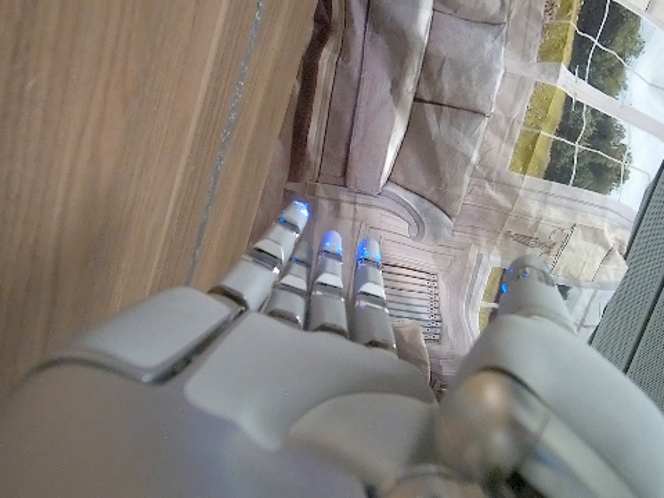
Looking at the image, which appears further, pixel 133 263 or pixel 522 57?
pixel 522 57

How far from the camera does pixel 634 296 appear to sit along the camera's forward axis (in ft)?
3.928

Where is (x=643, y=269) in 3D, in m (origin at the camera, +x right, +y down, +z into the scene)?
(1.319, 0.079, 1.184)

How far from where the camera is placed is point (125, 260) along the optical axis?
257 millimetres

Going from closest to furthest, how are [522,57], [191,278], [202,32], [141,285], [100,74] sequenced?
[100,74] → [202,32] → [141,285] → [191,278] → [522,57]

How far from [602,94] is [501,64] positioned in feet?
0.736

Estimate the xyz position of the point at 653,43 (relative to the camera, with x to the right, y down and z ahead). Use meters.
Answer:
(0.659, -0.388, 0.587)

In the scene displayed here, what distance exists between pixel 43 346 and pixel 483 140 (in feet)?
2.101

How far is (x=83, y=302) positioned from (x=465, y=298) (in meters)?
0.636

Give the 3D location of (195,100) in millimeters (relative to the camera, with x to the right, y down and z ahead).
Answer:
(-115, -118, 283)

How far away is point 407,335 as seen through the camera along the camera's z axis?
0.604m

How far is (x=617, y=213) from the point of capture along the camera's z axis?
0.574 meters

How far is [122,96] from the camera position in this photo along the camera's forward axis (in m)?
0.203

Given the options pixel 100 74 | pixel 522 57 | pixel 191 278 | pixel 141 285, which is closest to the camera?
pixel 100 74

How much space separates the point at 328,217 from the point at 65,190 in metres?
0.425

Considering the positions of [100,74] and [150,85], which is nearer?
[100,74]

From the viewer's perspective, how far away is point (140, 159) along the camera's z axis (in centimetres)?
23.7

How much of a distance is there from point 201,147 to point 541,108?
0.575 metres

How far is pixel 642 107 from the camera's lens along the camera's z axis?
0.601 meters

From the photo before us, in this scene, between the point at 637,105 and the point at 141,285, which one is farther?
the point at 637,105

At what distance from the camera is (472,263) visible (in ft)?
2.116

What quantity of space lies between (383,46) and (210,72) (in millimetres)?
415

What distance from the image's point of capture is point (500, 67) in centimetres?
55.1
